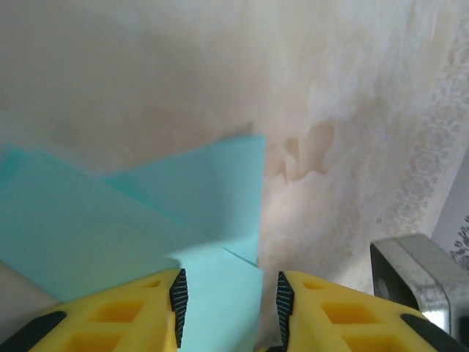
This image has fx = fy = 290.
What side-to-side motion aligns the claw with the grey metal block at (418, 279)? Reply in plain English. Close to 6.7cm right.
How much approach distance remains between the fingertips and the grey metal block at (418, 279)? Reply in plain English. 0.8cm along the approach axis.
